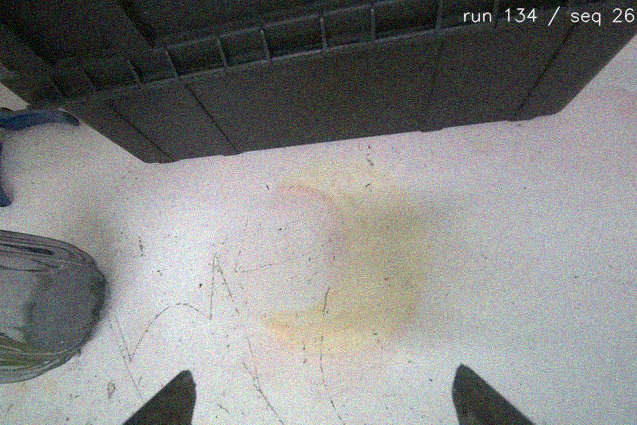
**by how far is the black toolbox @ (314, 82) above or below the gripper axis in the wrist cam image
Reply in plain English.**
The up/down move of the end effector in its own frame that lines it up with the black toolbox @ (314, 82) is 0.092 m up.

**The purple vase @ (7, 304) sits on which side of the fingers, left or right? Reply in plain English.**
The purple vase @ (7, 304) lies to the gripper's left.

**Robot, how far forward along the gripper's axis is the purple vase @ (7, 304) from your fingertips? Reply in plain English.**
In the pointing direction, the distance still to close between the jaws and the purple vase @ (7, 304) is 0.069 m.

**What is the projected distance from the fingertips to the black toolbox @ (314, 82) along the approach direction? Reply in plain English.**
Ignoring sideways offset, the black toolbox @ (314, 82) is ahead of the fingertips along the approach axis by 0.137 m.

